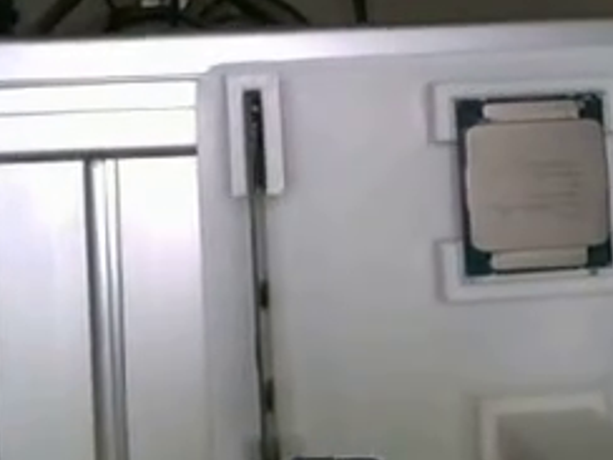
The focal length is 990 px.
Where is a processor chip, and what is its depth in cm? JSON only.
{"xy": [536, 194], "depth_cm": 29.1}
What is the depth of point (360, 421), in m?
0.298
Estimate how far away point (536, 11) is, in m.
1.169
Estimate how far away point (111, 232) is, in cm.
30.7
